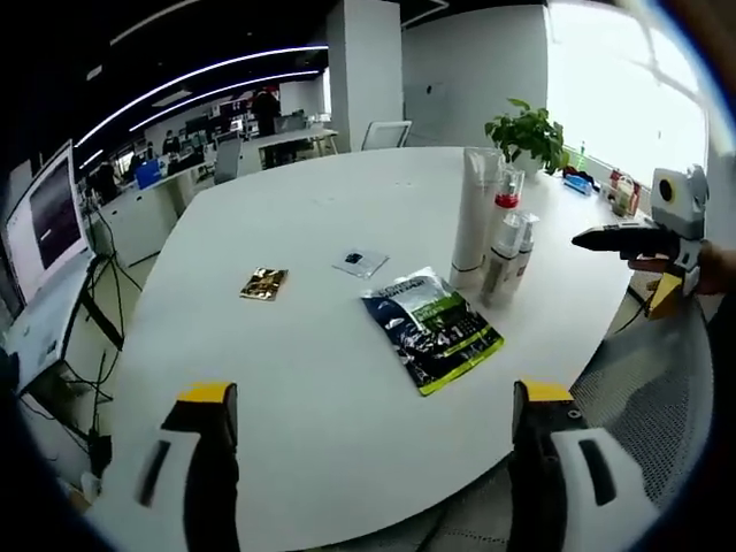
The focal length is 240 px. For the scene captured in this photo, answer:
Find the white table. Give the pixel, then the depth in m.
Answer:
[288, 380], 0.227 m

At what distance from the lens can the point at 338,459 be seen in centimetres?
16.5

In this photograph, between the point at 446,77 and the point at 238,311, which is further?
the point at 446,77

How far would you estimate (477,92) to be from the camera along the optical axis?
6.763ft

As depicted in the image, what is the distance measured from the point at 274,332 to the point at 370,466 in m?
0.190

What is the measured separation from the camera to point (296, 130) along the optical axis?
294.1 centimetres

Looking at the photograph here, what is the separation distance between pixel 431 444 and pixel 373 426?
5.6 cm

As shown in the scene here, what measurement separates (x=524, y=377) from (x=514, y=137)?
37.15 inches

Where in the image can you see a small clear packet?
(361, 262)

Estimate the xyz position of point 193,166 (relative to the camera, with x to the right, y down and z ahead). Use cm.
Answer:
(-176.1, -107.4, 172.2)

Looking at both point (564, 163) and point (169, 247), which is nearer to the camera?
point (169, 247)

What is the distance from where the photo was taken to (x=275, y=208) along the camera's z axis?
22.46 inches

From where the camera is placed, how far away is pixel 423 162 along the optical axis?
2.889ft

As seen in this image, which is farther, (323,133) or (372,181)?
(323,133)

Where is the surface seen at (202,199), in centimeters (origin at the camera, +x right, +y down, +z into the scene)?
(-65.3, -29.2, 73.3)

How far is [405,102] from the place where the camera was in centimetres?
312.0

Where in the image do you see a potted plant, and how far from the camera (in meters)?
(529,132), 0.676 meters

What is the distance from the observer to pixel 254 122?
3.630 meters

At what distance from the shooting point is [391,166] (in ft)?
2.726

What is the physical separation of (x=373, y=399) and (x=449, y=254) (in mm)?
265
